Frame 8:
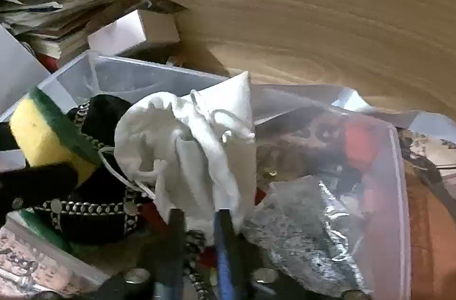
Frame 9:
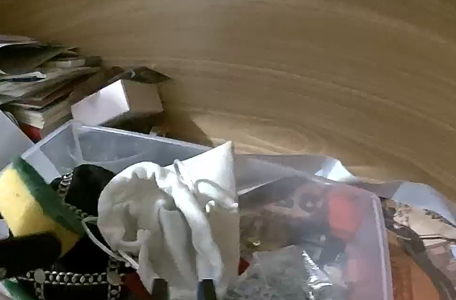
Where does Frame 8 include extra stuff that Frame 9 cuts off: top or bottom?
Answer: Bottom.
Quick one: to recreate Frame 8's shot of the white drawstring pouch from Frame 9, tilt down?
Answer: Yes.
